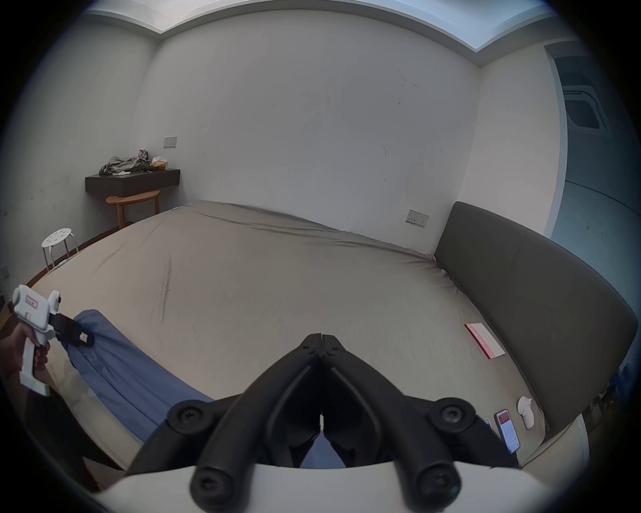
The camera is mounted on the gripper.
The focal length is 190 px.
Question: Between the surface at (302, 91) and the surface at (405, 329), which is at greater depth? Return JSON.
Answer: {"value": "surface at (302, 91)"}

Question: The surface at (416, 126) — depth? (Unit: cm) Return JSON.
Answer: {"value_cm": 102.5}

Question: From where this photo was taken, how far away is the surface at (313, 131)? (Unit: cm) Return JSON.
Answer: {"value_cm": 111.2}

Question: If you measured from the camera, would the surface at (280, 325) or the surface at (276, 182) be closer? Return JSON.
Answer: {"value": "surface at (280, 325)"}

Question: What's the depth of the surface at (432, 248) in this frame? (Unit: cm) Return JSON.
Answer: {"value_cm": 139.3}

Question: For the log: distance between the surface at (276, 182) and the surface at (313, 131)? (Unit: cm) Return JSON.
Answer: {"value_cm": 44.8}

